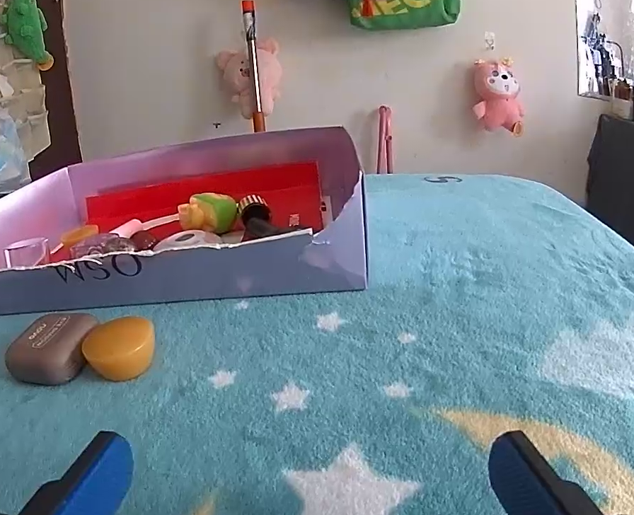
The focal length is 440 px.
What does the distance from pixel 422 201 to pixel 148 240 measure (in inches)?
9.56

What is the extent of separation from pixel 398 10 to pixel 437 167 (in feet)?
1.707

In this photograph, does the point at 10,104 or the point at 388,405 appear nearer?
the point at 388,405

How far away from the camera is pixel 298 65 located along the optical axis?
4.081 feet

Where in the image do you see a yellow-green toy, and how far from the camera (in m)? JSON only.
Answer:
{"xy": [209, 211], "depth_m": 0.325}

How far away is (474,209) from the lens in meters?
0.365

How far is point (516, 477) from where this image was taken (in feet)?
0.274

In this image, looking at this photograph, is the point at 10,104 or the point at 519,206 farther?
the point at 10,104

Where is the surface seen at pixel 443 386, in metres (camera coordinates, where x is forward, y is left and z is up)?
(0.163, -0.051, -0.051)

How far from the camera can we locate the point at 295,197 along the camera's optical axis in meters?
0.407

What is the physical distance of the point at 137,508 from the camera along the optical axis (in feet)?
0.379

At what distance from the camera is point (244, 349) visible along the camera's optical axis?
199 millimetres

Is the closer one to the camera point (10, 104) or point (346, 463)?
point (346, 463)

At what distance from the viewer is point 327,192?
1.353 ft

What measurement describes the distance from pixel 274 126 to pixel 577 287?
1213mm

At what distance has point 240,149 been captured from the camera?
1.376ft

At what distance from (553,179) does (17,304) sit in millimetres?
1524

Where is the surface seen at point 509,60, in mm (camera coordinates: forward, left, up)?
(1177, -599, 638)
